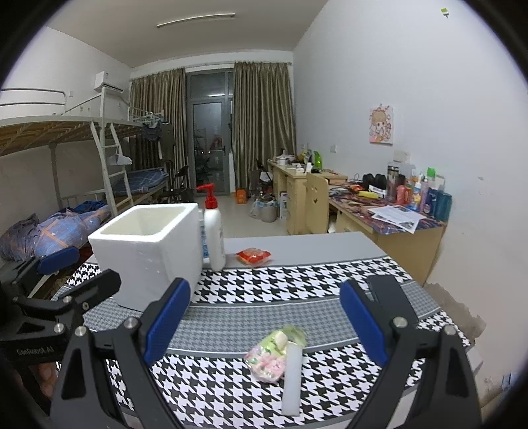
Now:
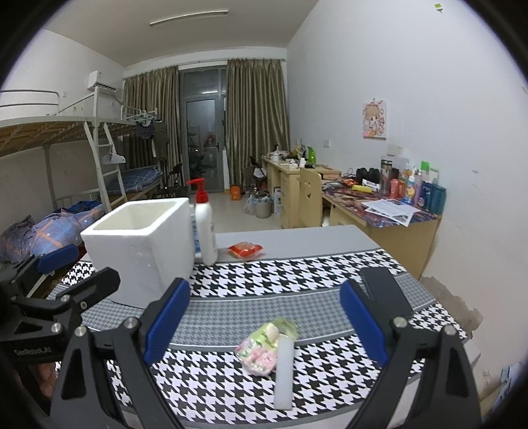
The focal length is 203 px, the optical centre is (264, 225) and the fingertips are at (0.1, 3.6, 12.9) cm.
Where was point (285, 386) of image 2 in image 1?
[293, 392]
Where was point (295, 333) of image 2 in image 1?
[304, 341]
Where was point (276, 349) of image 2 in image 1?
[285, 357]
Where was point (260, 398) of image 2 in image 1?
[268, 405]
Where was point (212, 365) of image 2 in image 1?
[220, 371]
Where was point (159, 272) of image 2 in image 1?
[168, 278]
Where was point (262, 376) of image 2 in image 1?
[270, 382]
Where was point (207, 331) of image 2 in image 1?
[215, 337]
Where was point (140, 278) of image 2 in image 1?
[148, 283]
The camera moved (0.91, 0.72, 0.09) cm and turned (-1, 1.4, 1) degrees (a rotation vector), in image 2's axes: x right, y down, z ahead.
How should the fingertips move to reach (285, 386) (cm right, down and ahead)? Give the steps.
Match in image 1: (293, 392)
Lens distortion: too large to triangulate
Estimated depth: about 18.4 cm
Right of the camera: about 2.5 cm
Down from the camera: about 19.2 cm
From the fingertips = (right, down, depth) - fingertips = (2.5, 19.2, 18.4) - (0.1, 3.6, 12.9) = (2.4, 15.6, 5.5) cm
If I closed now, would that point be between the fingertips? no
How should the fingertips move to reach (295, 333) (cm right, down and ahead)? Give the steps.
Match in image 1: (304, 341)
Lens distortion: too large to triangulate
Estimated depth: about 23.8 cm
Right of the camera: about 4.1 cm
Down from the camera: about 14.3 cm
From the fingertips = (right, down, depth) - fingertips = (4.1, 14.3, 23.8) - (0.1, 3.6, 12.9) = (4.0, 10.7, 10.9) cm
If I closed now, would that point be between the fingertips? no
